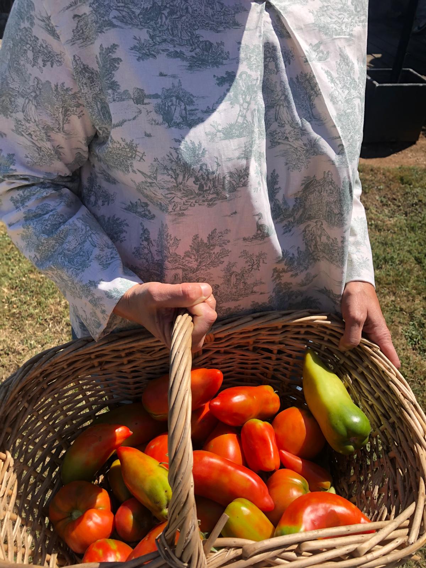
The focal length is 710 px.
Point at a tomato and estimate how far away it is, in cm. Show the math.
Position in the image: (319, 514)
Edge pixels: (280, 518), (360, 511)
Apparent span = √((360 − 280)² + (518 − 511)²) = 80 px
True span ≈ 8.3 cm
Depth = focal length × true span ÷ apparent span = 710 × 8.3 ÷ 80 = 73.7 cm
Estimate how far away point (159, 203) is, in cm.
75.3
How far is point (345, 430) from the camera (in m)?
0.809
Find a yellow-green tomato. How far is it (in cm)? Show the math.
Position in the image: (247, 521)
Edge pixels: (225, 511), (273, 534)
Apparent span = √((273 − 225)² + (534 − 511)²) = 53 px
True span ≈ 5.5 cm
Depth = focal length × true span ÷ apparent span = 710 × 5.5 ÷ 53 = 73.7 cm
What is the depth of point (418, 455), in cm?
76.1
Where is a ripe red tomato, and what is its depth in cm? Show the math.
Position in the image: (81, 514)
Edge pixels: (76, 481), (85, 551)
Apparent span = √((85 − 76)² + (551 − 481)²) = 71 px
True span ≈ 7.8 cm
Depth = focal length × true span ÷ apparent span = 710 × 7.8 ÷ 71 = 78.0 cm
